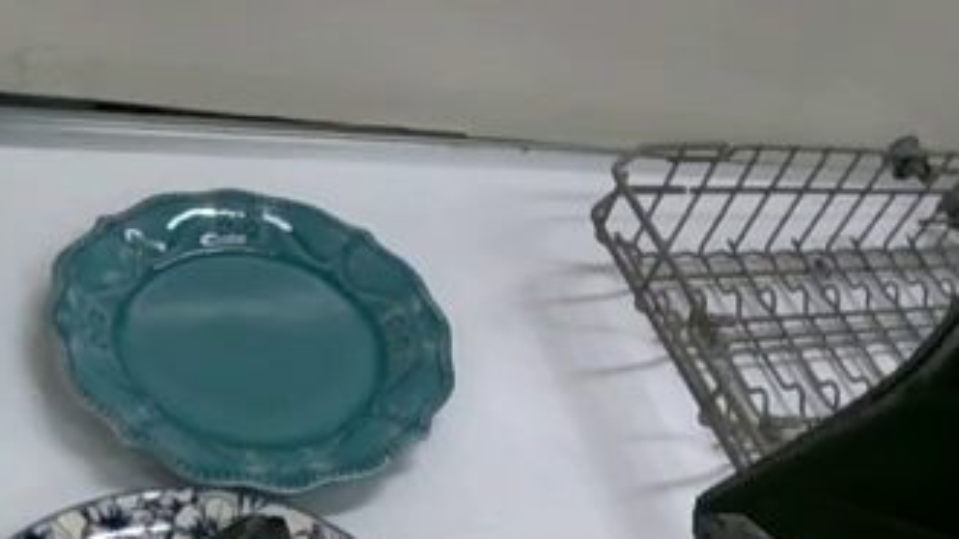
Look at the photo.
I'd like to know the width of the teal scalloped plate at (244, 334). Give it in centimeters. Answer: About 20 centimeters across.
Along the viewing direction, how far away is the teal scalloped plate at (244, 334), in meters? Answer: Close to 0.59 meters.
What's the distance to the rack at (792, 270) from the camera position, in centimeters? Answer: That's 79 centimeters.
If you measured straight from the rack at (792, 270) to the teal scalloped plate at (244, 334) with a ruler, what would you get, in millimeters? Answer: Around 395 millimeters, point to point.
